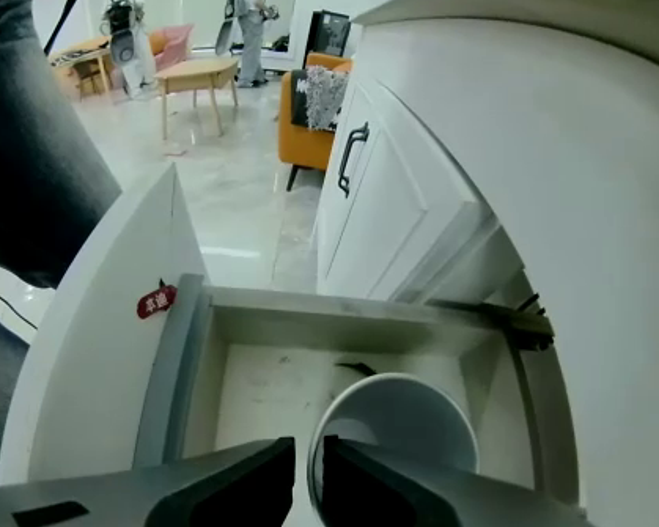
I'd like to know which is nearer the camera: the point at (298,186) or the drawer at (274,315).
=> The drawer at (274,315) is in front.
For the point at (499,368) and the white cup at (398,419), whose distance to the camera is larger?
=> The point at (499,368) sits farther back.
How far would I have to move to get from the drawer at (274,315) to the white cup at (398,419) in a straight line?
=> 0.095m or so.
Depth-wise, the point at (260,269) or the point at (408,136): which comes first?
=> The point at (408,136) is nearer.
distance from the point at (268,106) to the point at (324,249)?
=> Around 2.143m, point to point.
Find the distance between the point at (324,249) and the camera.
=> The point at (324,249) sits about 0.662m away.
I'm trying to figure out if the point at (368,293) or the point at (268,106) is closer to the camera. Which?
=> The point at (368,293), it seems.
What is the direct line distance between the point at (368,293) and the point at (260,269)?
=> ~0.681m
